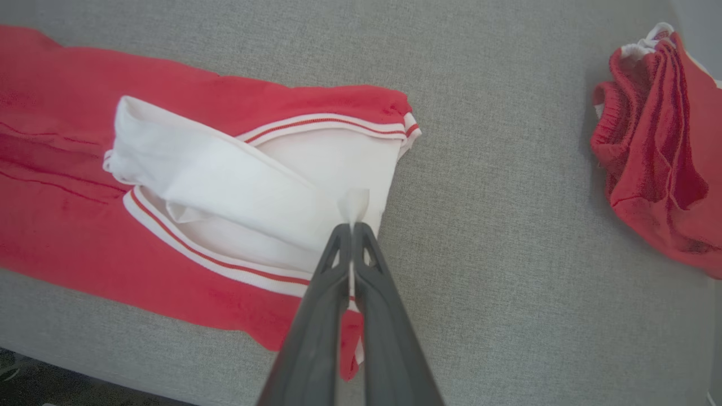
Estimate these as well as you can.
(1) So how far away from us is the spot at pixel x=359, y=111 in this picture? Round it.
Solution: approximately 0.17 m
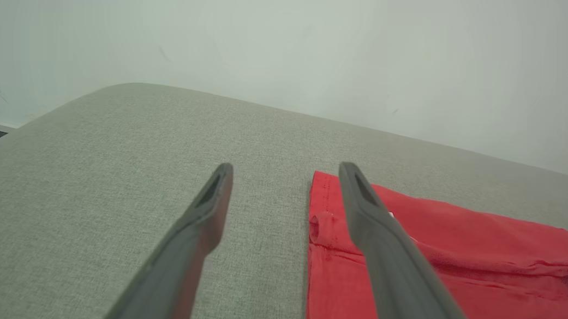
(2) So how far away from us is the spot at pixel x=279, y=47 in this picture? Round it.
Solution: approximately 0.60 m
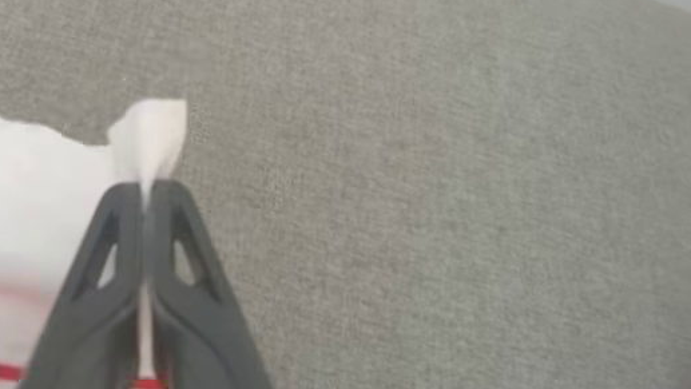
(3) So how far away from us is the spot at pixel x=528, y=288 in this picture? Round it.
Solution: approximately 0.23 m
